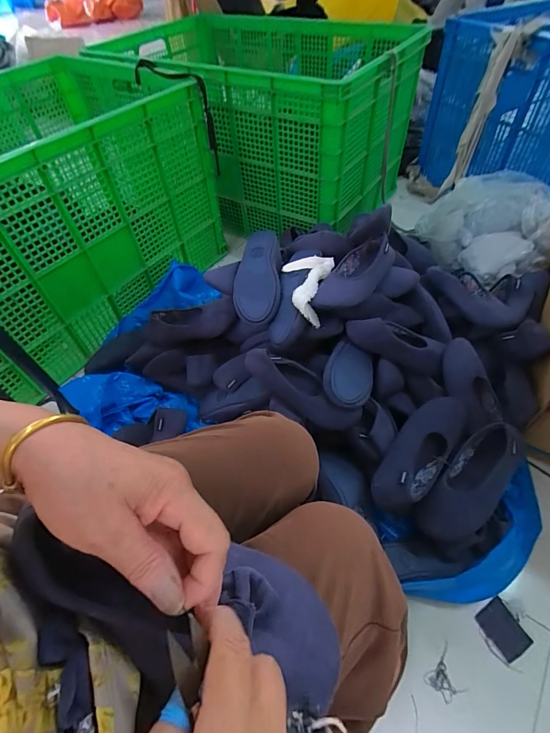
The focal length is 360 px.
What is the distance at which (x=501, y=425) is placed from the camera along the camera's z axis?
2.149 feet

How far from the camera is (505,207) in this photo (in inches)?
44.98

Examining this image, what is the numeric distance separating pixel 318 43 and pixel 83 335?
1476 millimetres

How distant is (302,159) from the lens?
113.5 centimetres

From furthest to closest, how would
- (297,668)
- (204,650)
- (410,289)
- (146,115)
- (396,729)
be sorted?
1. (146,115)
2. (410,289)
3. (396,729)
4. (297,668)
5. (204,650)

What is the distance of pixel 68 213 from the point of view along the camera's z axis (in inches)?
34.04

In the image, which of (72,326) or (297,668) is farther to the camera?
(72,326)

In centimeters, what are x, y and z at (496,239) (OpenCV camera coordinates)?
(65.8, -37.8, 107.4)

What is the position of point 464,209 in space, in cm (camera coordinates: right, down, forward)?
(61.0, -50.6, 116.1)

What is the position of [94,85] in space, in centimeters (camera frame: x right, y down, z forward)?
(-63.7, -99.1, 127.3)

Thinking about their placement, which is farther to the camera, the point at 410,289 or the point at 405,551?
the point at 410,289

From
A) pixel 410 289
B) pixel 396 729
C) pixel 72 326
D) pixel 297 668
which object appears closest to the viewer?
pixel 297 668

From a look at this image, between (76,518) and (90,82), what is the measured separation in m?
1.620

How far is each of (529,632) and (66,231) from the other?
127.1cm

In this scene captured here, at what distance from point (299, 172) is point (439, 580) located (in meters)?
1.125

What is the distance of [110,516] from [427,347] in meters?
0.715

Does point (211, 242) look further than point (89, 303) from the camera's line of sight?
Yes

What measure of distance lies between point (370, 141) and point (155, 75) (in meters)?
0.682

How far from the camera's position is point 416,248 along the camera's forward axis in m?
1.016

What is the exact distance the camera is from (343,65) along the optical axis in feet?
5.322

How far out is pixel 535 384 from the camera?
743mm

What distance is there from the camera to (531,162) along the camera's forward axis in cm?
126.0

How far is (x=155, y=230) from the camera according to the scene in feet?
3.580
